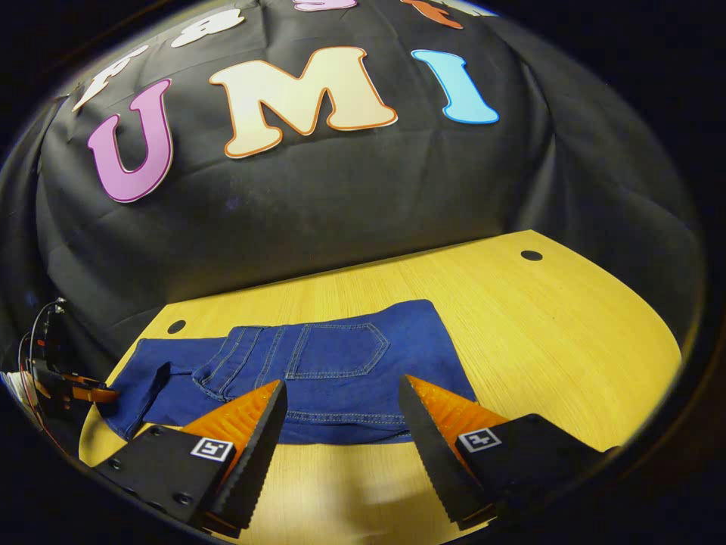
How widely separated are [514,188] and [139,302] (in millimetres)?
1162

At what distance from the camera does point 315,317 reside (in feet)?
1.377

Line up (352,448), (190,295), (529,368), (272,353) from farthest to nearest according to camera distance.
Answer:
(190,295) → (272,353) → (529,368) → (352,448)

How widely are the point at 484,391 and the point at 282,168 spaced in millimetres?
536

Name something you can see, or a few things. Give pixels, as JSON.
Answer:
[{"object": "yellow wooden table", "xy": [558, 332]}]

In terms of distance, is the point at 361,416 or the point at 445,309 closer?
the point at 361,416

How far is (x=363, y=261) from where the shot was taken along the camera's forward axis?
1.888ft

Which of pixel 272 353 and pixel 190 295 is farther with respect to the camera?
pixel 190 295

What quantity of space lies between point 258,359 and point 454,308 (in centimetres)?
32.0

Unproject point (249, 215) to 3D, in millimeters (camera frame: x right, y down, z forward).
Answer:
(-237, -140, 459)

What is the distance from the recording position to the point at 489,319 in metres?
0.337

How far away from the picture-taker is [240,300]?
0.509 m

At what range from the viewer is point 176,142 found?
324mm

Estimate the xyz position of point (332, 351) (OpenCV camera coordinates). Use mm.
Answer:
(-41, 124, 316)

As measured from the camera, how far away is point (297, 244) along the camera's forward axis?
51.9 cm

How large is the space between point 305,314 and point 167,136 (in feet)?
1.758

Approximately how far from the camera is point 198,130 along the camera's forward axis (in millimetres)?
330

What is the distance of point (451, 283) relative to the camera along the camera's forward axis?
44.8 cm
